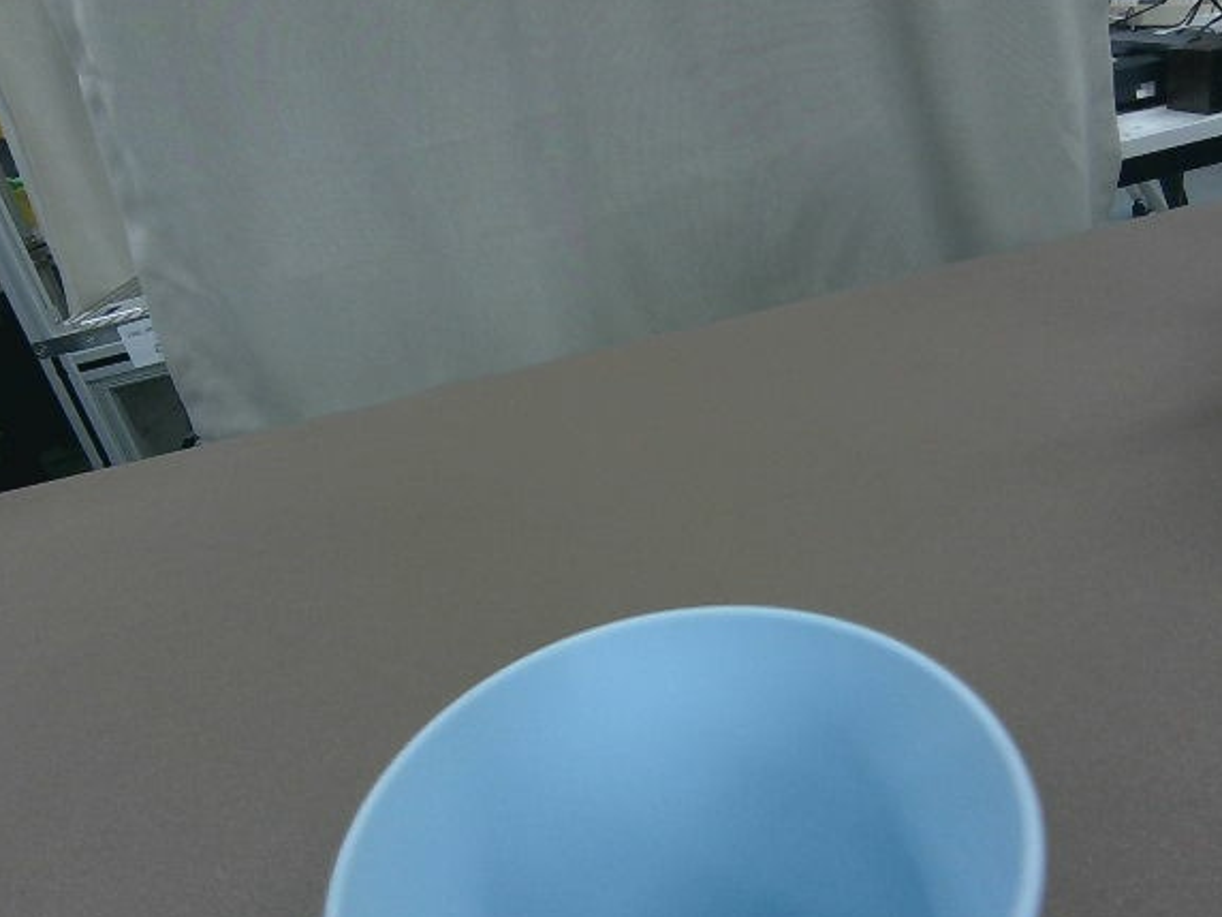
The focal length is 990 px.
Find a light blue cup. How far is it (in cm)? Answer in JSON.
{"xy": [712, 794], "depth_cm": 15.6}
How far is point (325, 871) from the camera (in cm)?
23.1
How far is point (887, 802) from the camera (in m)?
0.14
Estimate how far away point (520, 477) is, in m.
0.40
